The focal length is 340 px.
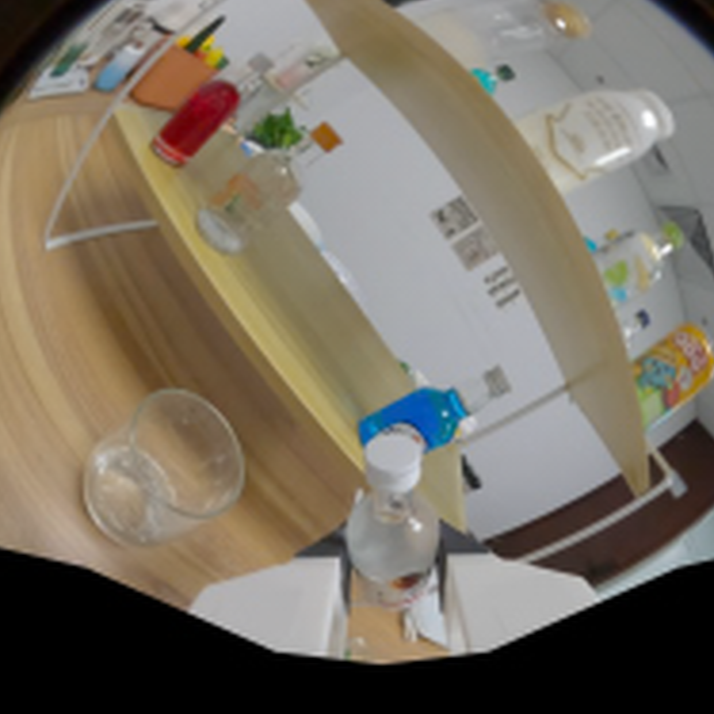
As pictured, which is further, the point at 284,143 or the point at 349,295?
the point at 284,143

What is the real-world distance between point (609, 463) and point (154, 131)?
3.20 m

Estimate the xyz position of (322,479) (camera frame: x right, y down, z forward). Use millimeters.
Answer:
(-46, 156, 408)

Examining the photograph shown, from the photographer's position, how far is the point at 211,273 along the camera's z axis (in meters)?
0.17

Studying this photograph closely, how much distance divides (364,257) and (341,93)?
1067mm

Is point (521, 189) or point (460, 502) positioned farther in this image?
point (460, 502)

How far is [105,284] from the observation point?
259mm

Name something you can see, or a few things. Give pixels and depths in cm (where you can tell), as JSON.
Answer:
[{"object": "bottle", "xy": [391, 517]}, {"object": "red-filled container", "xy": [200, 120], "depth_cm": 15.5}, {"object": "wooden bench", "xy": [70, 318]}, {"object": "empty glass", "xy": [158, 463]}]

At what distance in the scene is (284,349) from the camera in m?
0.20

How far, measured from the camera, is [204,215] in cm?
17.1

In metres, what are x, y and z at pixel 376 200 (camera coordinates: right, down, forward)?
(0.098, -0.917, 1.801)

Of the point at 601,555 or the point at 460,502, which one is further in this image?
the point at 601,555

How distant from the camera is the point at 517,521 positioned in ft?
8.19

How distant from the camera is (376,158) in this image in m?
1.71

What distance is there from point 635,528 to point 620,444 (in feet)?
8.89

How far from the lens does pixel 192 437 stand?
0.540 ft

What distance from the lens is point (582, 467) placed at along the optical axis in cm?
218.6

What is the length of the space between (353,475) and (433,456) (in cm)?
14.5
